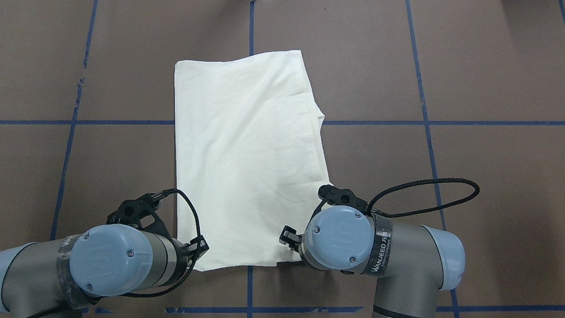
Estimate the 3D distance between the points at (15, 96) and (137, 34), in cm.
31.8
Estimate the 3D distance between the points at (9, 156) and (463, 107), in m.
1.03
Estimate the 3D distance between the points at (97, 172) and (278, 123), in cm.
40.8
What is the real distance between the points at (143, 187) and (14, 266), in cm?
40.8
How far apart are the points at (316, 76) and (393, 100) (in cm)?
18.9
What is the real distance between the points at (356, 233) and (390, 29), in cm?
70.8
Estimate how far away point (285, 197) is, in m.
0.83
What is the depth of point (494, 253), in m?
0.80
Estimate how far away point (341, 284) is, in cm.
77.7
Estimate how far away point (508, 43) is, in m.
0.98
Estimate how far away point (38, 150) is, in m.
0.87
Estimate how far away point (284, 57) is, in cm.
94.8
